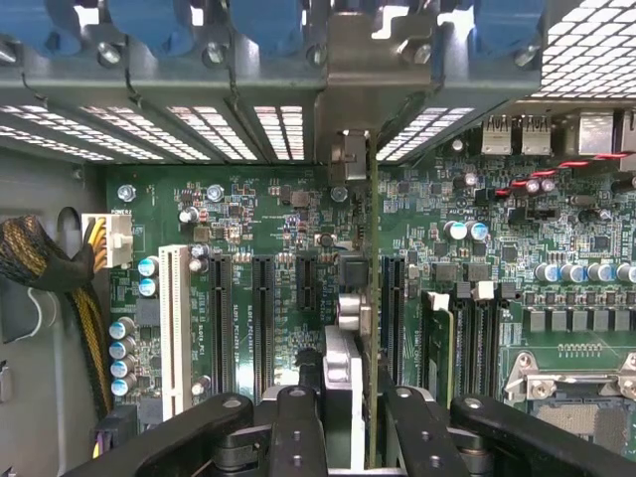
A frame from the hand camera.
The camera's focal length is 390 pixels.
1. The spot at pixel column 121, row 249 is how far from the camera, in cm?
17.3 cm
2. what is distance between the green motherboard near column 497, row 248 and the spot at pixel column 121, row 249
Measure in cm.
17.5 cm
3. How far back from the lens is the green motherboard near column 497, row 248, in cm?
18.9 cm
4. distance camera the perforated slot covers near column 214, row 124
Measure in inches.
4.3 in
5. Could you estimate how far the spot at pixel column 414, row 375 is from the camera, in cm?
19.2 cm
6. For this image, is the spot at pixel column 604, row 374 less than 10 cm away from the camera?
No
